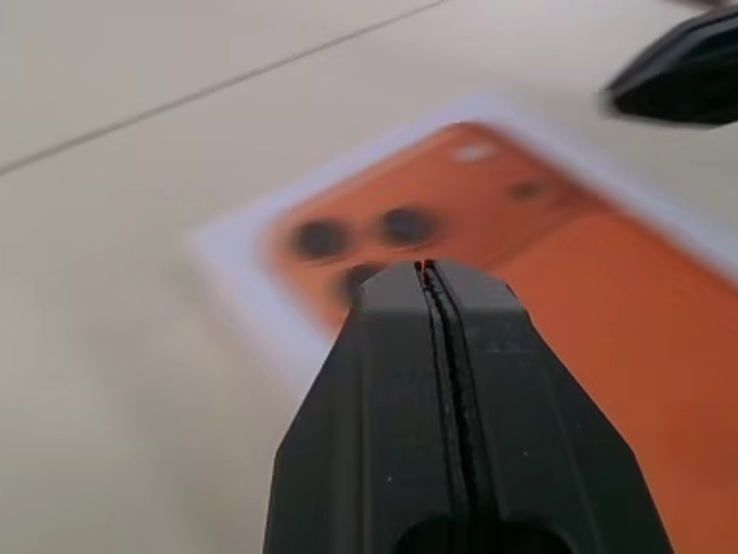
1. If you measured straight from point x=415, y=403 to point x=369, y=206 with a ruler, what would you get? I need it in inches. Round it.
5 in
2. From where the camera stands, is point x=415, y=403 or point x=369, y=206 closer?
point x=415, y=403
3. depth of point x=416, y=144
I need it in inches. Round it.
9 in
